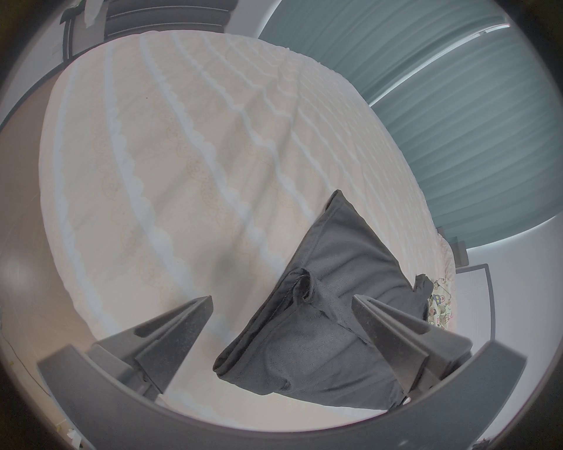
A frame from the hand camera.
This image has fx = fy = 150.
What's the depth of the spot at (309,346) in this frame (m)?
Around 0.133 m
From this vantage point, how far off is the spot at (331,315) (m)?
Around 0.157 m
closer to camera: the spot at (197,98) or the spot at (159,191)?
The spot at (159,191)
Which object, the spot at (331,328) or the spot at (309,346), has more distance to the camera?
The spot at (331,328)
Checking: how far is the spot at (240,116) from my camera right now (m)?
Around 0.170 m
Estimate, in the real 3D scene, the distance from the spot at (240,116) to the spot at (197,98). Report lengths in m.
Around 0.064 m
